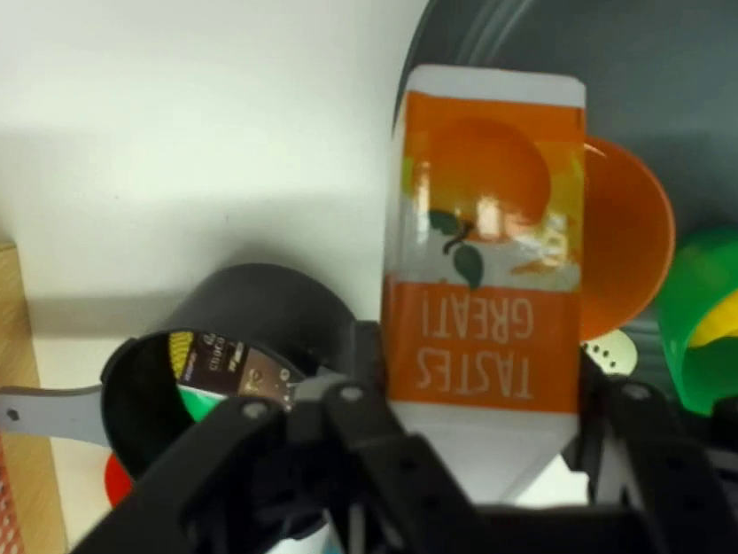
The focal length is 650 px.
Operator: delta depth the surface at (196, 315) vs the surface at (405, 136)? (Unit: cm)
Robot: 12.4cm
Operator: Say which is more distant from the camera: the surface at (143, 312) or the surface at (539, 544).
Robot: The surface at (143, 312)
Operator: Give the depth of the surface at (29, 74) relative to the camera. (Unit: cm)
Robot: 31.7cm
